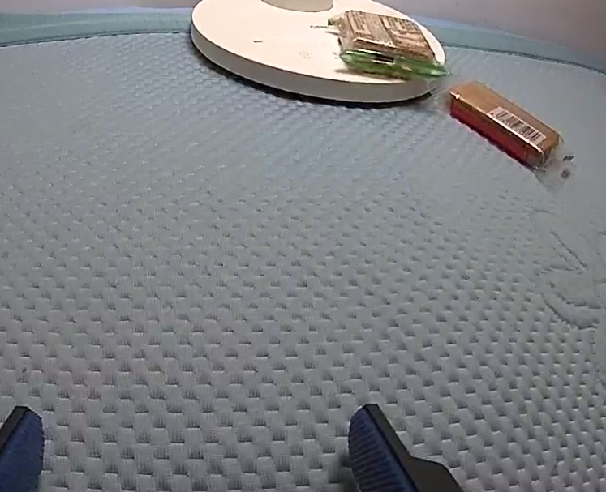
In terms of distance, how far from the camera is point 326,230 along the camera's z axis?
0.185 m

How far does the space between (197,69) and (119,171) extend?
9.7cm

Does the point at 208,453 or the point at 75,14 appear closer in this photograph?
the point at 208,453

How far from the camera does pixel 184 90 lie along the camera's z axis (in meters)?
0.241

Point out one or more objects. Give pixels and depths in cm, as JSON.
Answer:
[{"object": "blue quilted mat", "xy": [152, 252], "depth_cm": 16.4}, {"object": "green-edged cracker pack", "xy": [385, 41], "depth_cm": 24.2}, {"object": "barcode", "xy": [506, 131], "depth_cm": 24.7}]

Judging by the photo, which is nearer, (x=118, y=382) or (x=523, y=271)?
(x=118, y=382)

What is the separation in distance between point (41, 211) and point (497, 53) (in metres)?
0.345

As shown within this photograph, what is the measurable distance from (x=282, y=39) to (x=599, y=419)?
24.0 cm

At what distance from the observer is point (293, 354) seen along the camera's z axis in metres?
0.145

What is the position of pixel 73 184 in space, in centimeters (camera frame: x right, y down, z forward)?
(-8.9, -2.6, 18.2)

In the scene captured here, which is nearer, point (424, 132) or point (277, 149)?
point (277, 149)

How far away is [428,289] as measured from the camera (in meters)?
0.172

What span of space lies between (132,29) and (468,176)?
221mm

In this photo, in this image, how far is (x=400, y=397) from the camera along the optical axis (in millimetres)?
142

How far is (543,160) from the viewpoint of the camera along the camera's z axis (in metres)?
0.242

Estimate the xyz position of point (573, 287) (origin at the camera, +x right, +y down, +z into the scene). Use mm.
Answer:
(116, 14, 189)

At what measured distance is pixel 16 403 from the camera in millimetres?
117

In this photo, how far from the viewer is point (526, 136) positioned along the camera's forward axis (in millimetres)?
242
